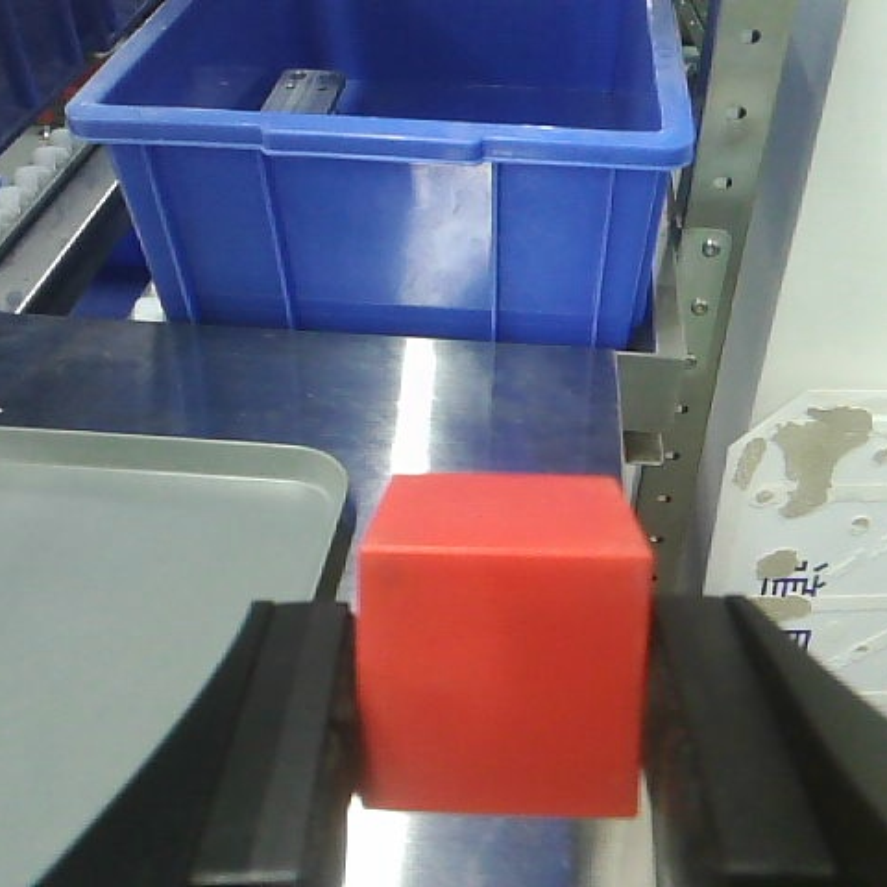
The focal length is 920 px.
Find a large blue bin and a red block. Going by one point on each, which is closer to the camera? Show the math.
Large blue bin: at (473, 198), depth ≈ 52.3 cm
Red block: at (503, 595), depth ≈ 10.2 cm
Depths: 10.2 < 52.3
Closer to the camera: red block
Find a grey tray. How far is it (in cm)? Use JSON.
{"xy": [87, 568], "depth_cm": 39.8}
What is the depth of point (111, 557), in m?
0.404
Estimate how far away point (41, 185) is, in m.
0.771
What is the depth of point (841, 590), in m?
0.924
